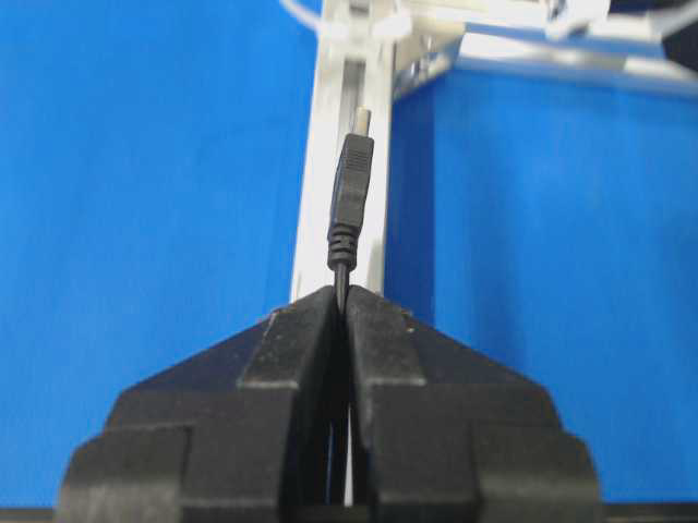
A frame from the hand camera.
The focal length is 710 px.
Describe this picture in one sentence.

A dark robot gripper is seen with a thin cable-like piece with a metal tip at its fingers, in front of some blurry white bars and a plain flat surface.

how far apart the point at <590, 192> and the rail near <326, 162>

11.3 cm.

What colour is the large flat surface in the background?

Blue

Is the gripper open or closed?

Closed, or nearly so

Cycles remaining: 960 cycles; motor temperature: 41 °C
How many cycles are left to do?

There are 960 cycles remaining.

Report the point-to-point distance between the point at <274, 380> and the point at <260, 125>.

19.8 cm.

